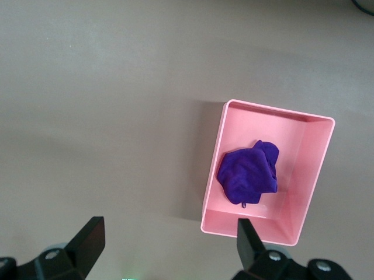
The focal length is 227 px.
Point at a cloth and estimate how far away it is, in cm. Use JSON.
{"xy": [248, 172], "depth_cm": 57.4}
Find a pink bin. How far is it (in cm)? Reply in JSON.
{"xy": [213, 170], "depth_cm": 51.4}
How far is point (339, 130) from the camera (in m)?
0.59
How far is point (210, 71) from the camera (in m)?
0.56
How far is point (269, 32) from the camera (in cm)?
54.2
